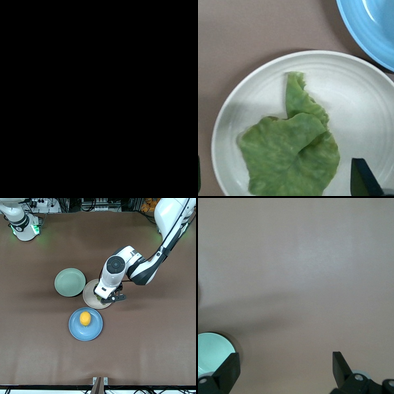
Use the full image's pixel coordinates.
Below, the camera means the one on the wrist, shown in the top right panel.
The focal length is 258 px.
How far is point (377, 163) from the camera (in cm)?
27.1
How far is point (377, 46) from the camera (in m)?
0.24
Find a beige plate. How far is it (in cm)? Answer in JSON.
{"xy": [372, 103], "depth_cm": 25.8}
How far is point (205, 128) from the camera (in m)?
0.27
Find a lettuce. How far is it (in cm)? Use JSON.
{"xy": [290, 160], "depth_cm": 25.4}
